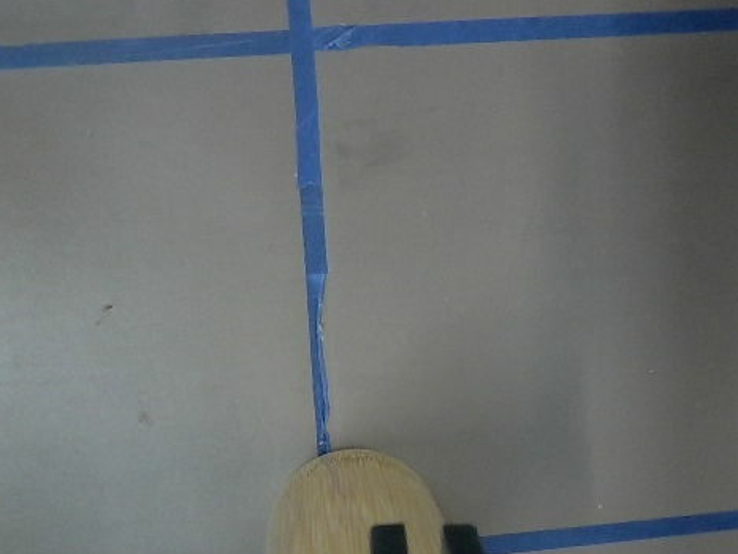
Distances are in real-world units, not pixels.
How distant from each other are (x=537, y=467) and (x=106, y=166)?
9.48 inches

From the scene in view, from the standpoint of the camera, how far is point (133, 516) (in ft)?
1.10

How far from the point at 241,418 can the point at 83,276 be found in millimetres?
94

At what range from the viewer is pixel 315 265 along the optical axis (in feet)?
1.08

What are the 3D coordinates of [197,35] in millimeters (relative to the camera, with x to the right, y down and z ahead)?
(-73, -103, 317)

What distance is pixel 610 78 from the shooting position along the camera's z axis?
332 mm

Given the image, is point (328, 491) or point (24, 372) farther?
point (24, 372)

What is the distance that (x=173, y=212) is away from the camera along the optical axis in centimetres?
32.3

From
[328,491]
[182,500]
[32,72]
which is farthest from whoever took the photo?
[182,500]

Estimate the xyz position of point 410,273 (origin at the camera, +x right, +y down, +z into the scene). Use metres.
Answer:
(0.019, -0.002, 0.334)

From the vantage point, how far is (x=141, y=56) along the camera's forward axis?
316 mm

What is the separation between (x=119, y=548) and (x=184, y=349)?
0.10m

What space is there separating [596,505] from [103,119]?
0.29m

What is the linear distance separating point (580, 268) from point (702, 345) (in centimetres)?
7.2

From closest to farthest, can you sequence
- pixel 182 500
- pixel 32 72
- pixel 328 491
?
pixel 328 491 → pixel 32 72 → pixel 182 500

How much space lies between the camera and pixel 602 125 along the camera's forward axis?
13.14 inches

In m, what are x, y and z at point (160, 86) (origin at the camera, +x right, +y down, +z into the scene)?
(-0.089, -0.082, 0.318)

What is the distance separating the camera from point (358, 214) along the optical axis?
33.0 cm

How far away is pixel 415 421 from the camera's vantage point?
0.34 m

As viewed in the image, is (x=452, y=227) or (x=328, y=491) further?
(x=452, y=227)

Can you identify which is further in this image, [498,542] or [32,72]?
[498,542]

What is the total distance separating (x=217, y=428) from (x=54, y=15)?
19.1 cm

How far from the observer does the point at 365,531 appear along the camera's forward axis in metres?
0.25
